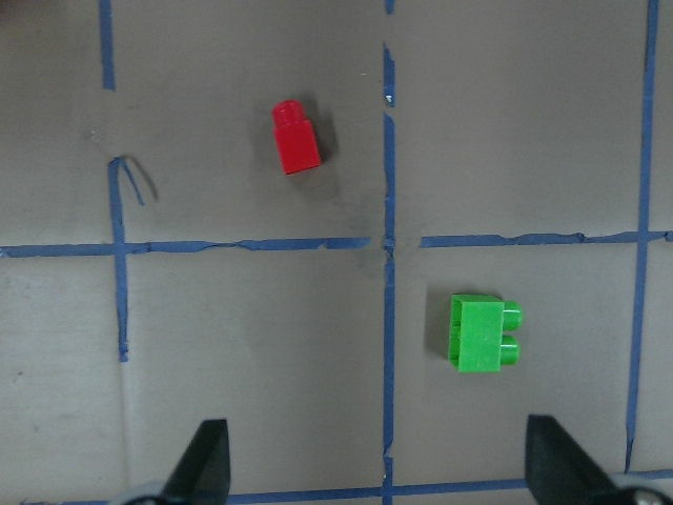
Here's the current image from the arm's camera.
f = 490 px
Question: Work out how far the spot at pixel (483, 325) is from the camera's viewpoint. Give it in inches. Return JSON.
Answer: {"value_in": 17}

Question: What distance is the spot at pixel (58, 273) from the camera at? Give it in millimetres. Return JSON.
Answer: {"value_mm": 429}

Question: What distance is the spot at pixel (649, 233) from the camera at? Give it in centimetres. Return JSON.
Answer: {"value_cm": 46}

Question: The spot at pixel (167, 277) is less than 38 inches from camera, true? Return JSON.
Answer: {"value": true}

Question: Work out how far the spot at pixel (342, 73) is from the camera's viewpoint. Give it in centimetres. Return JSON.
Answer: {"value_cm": 42}

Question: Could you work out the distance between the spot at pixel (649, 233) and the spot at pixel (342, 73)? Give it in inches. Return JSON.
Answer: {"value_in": 13}

